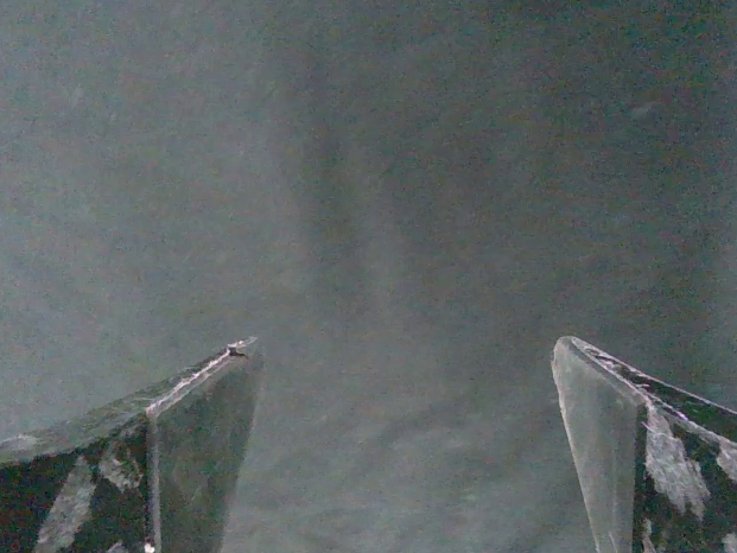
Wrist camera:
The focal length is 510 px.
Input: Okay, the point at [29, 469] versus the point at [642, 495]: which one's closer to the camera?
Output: the point at [29, 469]
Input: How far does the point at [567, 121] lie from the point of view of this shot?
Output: 0.17 metres
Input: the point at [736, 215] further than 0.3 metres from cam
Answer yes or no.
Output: no
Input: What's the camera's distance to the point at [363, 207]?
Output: 0.21 metres
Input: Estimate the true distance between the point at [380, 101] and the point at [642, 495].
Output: 0.15 metres
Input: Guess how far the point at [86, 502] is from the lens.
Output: 0.07 metres
